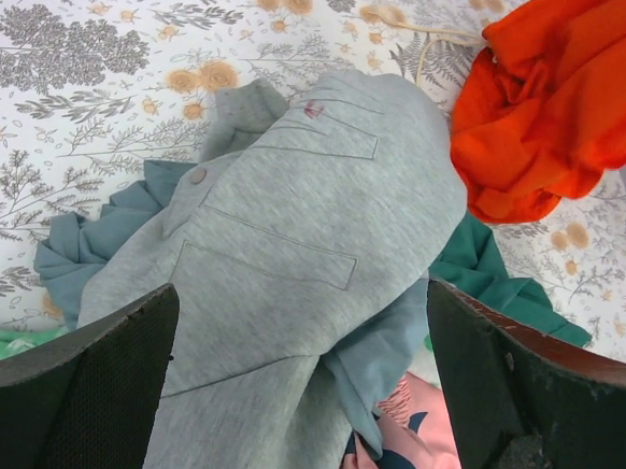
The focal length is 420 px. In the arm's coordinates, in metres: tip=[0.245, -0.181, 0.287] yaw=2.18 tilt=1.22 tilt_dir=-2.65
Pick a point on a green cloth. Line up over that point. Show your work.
Green cloth: at (471, 264)
Going straight down, the gripper lands at: (254, 328)
Offset right in the image ≈ 0.191 m
Offset up in the image ≈ 0.067 m
Image right, in the arm's axes = (cos(yaw), sin(yaw)) = (cos(2.18), sin(2.18)) = (-0.572, 0.820)
Image up, in the arm's axes = (-sin(yaw), cos(yaw)) = (-0.820, -0.572)
Move = offset right × image right + offset up × image up = 0.191 × (-0.572, 0.820) + 0.067 × (-0.820, -0.572) = (-0.164, 0.118) m
Goal = tip + move = (0.245, -0.181) + (-0.164, 0.118) = (0.081, -0.063) m
Length of the move = √((-0.164)² + 0.118²) = 0.202 m
Lined up before the move (within 0.02 m)? 0.202 ≥ 0.02, so no
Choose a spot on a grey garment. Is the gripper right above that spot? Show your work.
Grey garment: at (328, 217)
Going straight down, the gripper lands at: (254, 328)
Offset right in the image ≈ 0.045 m
Offset up in the image ≈ 0.072 m
Image right, in the arm's axes = (cos(yaw), sin(yaw)) = (cos(2.18), sin(2.18)) = (-0.572, 0.820)
Image up, in the arm's axes = (-sin(yaw), cos(yaw)) = (-0.820, -0.572)
Move = offset right × image right + offset up × image up = 0.045 × (-0.572, 0.820) + 0.072 × (-0.820, -0.572) = (-0.085, -0.004) m
Goal = tip + move = (0.245, -0.181) + (-0.085, -0.004) = (0.160, -0.185) m
Length of the move = √((-0.085)² + (-0.004)²) = 0.085 m
Lined up (within 0.02 m)? 0.085 ≥ 0.02, so no
